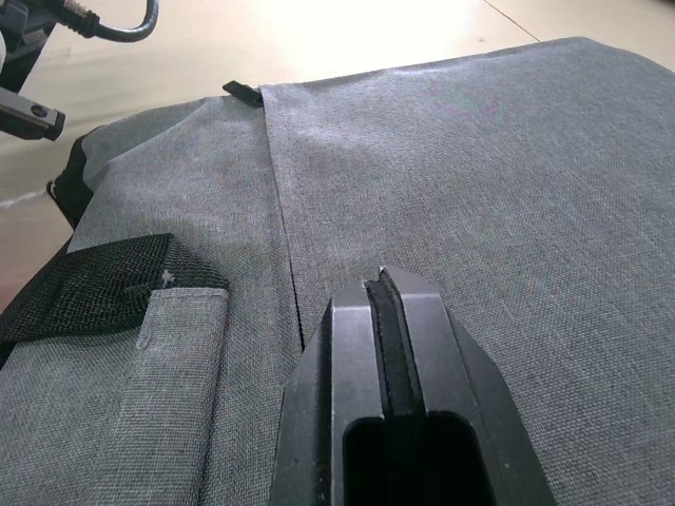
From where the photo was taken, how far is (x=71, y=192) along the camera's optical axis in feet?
0.605

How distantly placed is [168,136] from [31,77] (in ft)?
0.787

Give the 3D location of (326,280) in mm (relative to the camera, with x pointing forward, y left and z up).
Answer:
(110, 3, -8)

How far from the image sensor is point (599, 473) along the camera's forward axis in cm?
7.6

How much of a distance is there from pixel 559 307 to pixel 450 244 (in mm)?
32

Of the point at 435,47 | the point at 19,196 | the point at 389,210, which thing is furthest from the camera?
the point at 435,47

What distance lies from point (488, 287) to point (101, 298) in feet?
0.323

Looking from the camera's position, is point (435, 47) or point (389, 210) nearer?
point (389, 210)

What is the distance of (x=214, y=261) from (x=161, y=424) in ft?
0.147

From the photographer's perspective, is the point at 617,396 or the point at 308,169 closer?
the point at 617,396

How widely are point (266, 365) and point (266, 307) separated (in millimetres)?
14

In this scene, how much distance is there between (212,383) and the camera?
10.1cm

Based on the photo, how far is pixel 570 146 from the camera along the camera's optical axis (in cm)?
14.7

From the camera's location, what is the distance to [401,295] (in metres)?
0.072

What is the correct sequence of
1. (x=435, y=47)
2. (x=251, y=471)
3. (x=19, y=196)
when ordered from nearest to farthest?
(x=251, y=471)
(x=19, y=196)
(x=435, y=47)

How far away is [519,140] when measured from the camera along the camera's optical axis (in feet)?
0.492

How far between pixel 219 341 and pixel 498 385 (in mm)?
72

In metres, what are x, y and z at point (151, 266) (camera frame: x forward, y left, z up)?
(0.111, 0.050, -0.004)

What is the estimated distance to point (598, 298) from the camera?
0.102 metres

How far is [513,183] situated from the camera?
0.133 meters

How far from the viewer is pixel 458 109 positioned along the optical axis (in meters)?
0.167

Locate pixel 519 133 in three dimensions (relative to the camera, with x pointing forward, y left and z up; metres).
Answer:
(0.153, -0.067, 0.043)

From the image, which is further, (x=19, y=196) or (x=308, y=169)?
(x=19, y=196)
